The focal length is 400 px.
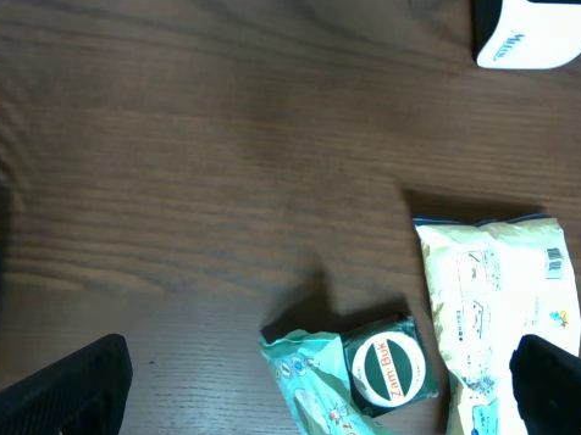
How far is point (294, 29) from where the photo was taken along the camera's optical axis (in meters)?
0.334

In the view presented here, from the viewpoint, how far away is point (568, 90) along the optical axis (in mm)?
339

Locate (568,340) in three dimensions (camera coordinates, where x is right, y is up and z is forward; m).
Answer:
(0.209, -0.093, 0.282)

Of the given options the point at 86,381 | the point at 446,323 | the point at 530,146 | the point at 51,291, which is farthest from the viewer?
the point at 530,146

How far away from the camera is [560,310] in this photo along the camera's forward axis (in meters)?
0.281

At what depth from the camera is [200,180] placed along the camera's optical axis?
322mm

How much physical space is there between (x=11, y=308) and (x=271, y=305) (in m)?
0.194

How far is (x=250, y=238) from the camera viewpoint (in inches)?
12.56

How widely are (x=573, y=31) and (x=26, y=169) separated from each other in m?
0.435

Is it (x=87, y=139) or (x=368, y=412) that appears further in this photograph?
(x=87, y=139)

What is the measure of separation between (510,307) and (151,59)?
33.6 centimetres

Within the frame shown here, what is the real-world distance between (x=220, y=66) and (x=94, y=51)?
100 millimetres

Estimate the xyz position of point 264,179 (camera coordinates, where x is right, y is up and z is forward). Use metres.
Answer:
(-0.021, 0.031, 0.323)

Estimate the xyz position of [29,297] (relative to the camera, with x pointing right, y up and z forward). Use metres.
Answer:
(-0.195, -0.061, 0.310)

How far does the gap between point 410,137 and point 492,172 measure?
0.256 feet

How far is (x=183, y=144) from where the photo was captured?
1.061 ft

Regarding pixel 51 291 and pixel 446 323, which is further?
pixel 51 291

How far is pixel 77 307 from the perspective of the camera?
310 millimetres

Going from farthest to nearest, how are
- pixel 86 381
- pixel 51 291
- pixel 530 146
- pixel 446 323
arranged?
pixel 530 146 → pixel 51 291 → pixel 446 323 → pixel 86 381

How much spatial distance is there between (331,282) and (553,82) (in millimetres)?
269

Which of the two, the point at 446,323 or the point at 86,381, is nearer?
the point at 86,381

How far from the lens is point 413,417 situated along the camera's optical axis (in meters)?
0.311

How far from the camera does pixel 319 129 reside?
32.8 centimetres
